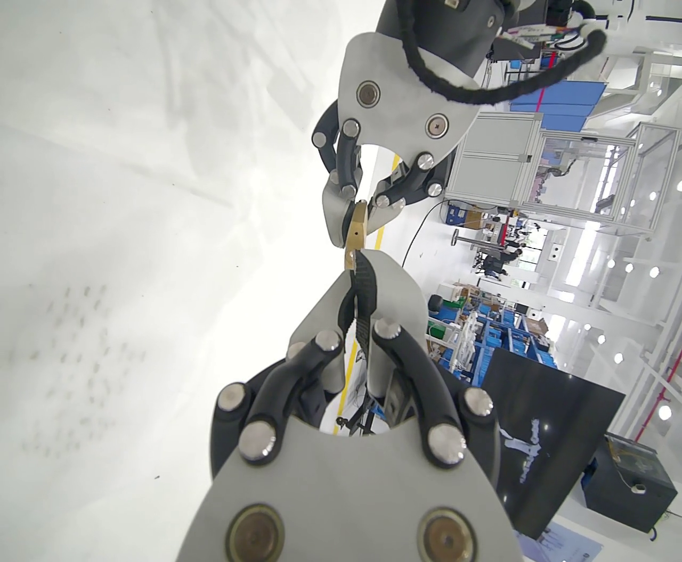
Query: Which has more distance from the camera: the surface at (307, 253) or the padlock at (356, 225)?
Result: Farther: the surface at (307, 253)
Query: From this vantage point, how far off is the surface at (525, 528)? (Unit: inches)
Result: Close to 69.8 in.
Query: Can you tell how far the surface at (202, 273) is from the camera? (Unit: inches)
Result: 9.6 in, roughly.
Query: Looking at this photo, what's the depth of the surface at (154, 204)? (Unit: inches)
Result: 7.7 in, roughly.
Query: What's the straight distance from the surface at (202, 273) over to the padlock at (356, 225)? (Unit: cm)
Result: Around 17.5 cm.
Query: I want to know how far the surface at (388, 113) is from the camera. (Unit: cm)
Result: 13.1 cm, roughly.
